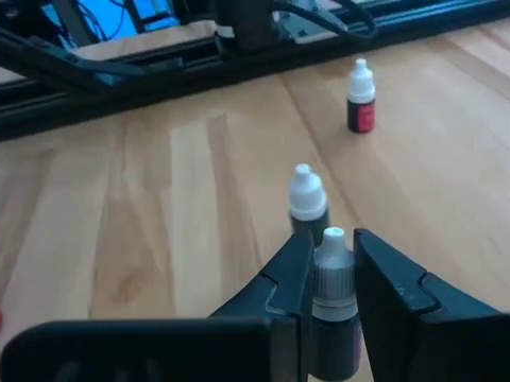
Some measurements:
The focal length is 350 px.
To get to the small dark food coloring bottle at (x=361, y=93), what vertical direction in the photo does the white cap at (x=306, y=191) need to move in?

up

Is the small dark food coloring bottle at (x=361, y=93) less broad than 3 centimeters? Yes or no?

yes

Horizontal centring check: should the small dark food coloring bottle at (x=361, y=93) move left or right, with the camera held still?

left

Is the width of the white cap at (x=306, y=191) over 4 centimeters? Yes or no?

no

